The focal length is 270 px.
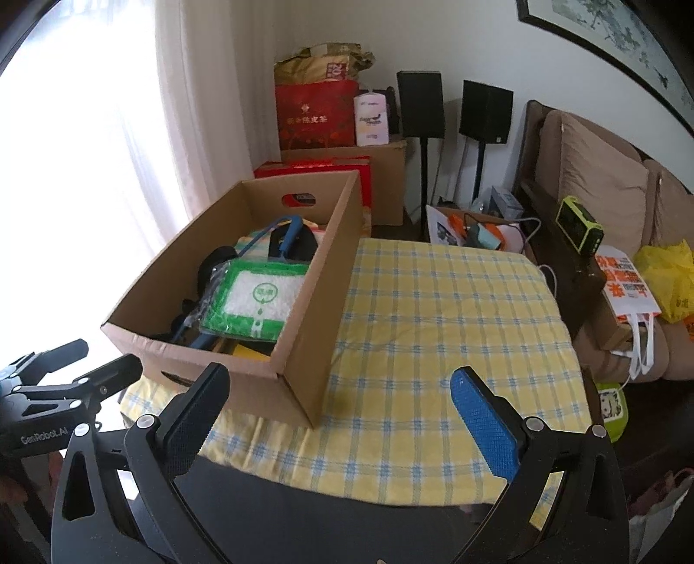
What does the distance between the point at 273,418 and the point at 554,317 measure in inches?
15.66

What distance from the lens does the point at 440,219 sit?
30.17 inches

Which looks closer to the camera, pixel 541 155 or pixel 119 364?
pixel 119 364

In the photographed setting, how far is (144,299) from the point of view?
0.271m

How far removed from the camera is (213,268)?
0.354 m

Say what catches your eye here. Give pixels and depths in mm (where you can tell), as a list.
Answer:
- yellow checked cloth (434, 325): 320 mm
- printed shopping bag (629, 290)
- open cardboard box (304, 312): 197 mm
- sofa (599, 173)
- yellow bag (668, 277)

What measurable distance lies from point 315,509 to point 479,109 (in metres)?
1.076

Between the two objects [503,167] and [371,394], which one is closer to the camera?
[371,394]

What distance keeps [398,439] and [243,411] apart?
15.5 cm

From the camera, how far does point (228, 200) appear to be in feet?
1.456

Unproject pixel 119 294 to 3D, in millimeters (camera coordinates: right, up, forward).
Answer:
(-470, -16, 422)

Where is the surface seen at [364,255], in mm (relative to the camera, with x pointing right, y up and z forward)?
(39, 53, 439)

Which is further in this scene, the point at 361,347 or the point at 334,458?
the point at 361,347

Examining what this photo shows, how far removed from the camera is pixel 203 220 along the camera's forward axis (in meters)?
0.380

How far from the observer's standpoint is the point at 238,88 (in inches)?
17.16

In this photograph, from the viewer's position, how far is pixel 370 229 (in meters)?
0.763

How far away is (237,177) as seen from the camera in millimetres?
560

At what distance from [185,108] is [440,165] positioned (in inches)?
39.64
